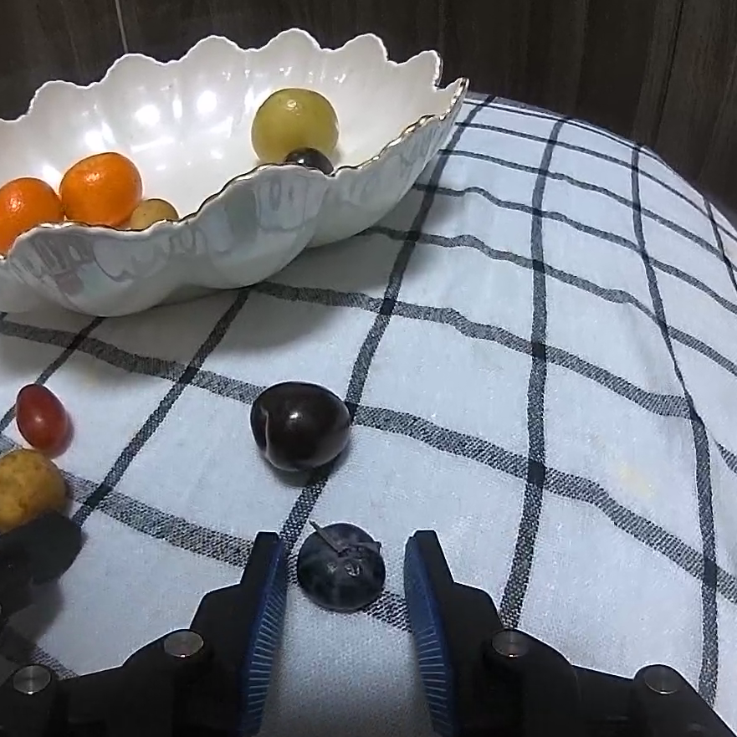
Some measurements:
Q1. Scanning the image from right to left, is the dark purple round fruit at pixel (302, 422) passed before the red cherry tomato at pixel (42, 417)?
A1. yes

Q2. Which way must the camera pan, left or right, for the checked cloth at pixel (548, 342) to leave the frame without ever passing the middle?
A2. left

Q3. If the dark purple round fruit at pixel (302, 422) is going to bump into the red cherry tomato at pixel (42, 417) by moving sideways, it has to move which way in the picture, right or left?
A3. left

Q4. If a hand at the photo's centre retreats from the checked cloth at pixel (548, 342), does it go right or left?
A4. left

